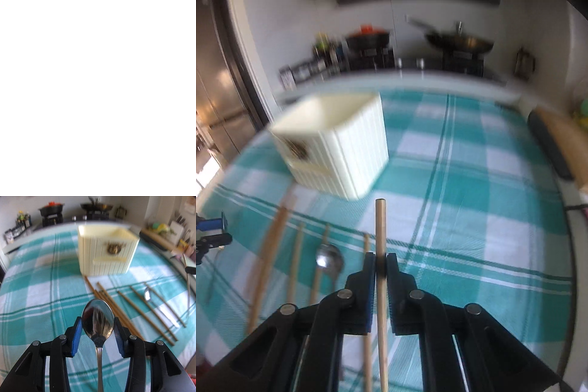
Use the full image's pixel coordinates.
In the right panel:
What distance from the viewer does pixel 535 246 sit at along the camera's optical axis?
8.26 inches

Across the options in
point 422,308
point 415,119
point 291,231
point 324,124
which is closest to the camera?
point 422,308

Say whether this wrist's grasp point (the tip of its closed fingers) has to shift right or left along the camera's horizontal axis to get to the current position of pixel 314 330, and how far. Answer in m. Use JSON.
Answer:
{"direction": "left", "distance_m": 0.019}

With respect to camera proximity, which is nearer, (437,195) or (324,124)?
(437,195)

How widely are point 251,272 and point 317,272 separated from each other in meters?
0.13

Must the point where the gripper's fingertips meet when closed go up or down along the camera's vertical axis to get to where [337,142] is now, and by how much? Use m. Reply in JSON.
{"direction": "up", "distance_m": 0.109}

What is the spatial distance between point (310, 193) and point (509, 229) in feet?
1.09

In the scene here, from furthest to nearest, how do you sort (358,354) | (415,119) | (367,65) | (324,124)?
(367,65) > (415,119) > (324,124) > (358,354)

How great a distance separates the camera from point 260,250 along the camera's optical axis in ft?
0.79

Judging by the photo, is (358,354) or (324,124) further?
(324,124)

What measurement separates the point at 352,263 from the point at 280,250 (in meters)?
0.12

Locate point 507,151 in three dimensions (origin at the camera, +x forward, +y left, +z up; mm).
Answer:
(342, -252, 99)

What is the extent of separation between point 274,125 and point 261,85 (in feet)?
2.13

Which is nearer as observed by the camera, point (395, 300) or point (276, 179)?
point (395, 300)

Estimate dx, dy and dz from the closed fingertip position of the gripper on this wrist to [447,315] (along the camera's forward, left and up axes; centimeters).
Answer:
(-6.3, -3.2, -0.5)

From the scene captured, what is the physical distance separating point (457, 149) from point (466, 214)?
0.508 ft

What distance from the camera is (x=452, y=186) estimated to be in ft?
0.95

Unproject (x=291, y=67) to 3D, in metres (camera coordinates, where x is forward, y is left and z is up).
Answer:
(0.642, 0.465, 0.636)

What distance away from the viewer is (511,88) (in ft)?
1.62

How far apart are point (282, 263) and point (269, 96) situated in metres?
0.83

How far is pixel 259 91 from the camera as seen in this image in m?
0.58

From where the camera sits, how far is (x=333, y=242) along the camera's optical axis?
0.807 feet

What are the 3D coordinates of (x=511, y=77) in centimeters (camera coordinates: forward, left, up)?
(62.9, -59.3, 59.1)

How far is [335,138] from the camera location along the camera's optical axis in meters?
0.20

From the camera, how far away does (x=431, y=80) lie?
0.52 meters

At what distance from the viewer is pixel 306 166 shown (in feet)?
0.87

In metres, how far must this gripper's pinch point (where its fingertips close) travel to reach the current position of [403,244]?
0.11
